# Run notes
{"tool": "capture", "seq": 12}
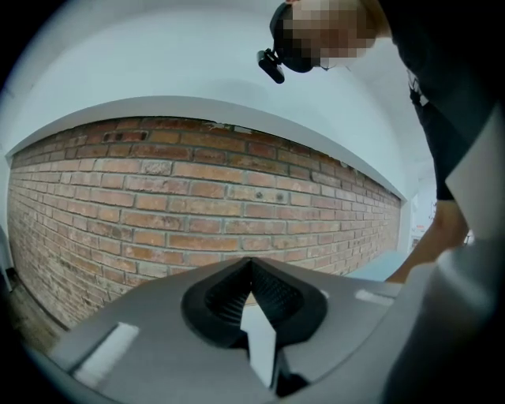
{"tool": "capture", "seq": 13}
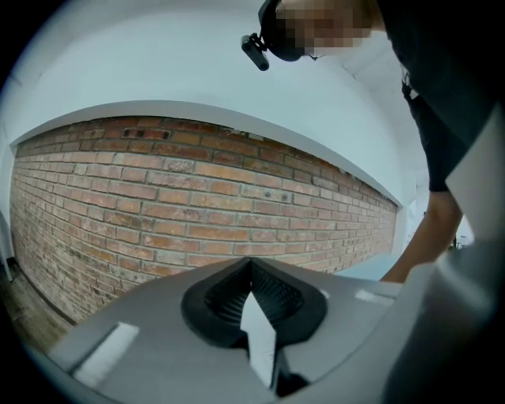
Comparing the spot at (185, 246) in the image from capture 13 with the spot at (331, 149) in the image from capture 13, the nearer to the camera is the spot at (185, 246) in the image from capture 13.
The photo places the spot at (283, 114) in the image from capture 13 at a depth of 35.8 cm.
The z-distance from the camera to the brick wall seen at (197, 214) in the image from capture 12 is 34.7 cm.
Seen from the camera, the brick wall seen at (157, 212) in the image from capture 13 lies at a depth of 34.9 cm.
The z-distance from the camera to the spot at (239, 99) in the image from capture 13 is 30.9 cm.
